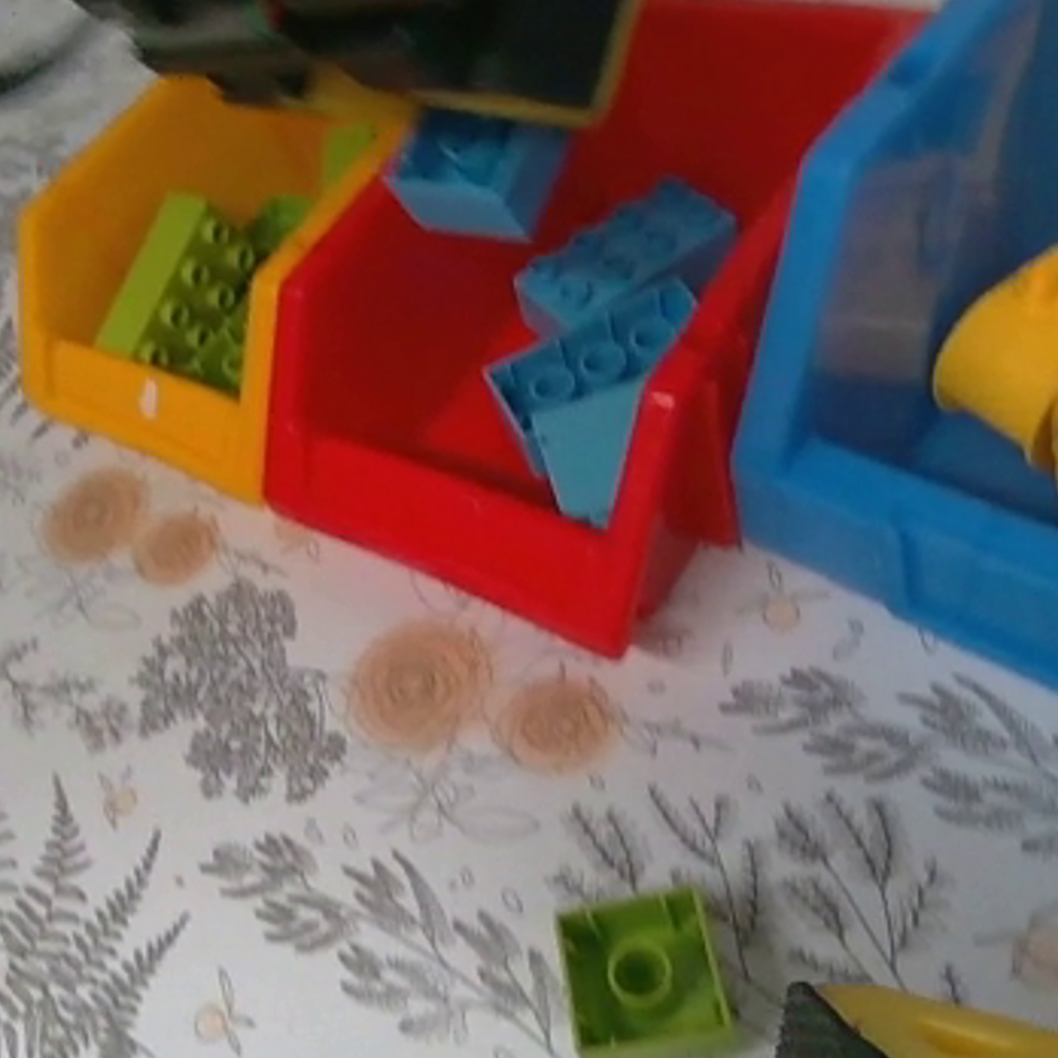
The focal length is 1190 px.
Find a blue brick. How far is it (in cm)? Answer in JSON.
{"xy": [469, 171], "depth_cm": 26.7}
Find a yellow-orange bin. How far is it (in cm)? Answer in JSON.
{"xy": [208, 147], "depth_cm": 42.3}
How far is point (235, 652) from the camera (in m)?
0.36
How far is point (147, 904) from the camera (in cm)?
32.1
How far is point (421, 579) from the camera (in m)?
0.35
